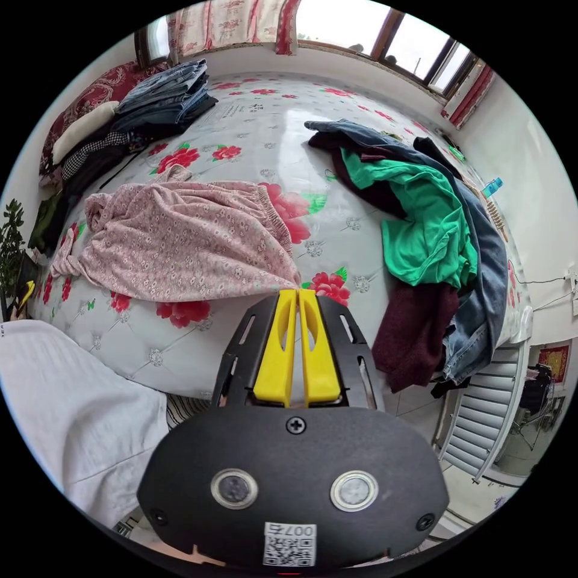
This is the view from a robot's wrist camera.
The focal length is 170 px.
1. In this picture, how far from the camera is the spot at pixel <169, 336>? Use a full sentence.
From the lens, the spot at pixel <169, 336> is about 270 mm away.
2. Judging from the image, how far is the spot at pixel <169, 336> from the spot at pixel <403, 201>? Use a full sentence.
The real-world distance between the spot at pixel <169, 336> and the spot at pixel <403, 201> is approximately 612 mm.
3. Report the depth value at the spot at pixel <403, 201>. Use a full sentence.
The camera sees the spot at pixel <403, 201> at a depth of 339 mm.
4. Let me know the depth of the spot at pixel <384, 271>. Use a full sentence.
The estimated depth of the spot at pixel <384, 271> from the camera is 345 mm.
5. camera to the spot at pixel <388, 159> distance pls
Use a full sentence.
Relative to the camera, the spot at pixel <388, 159> sits at a depth of 309 mm.
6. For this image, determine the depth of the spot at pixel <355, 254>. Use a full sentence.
The z-distance from the camera to the spot at pixel <355, 254> is 345 mm.
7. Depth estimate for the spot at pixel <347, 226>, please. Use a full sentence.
The spot at pixel <347, 226> has a depth from the camera of 358 mm.
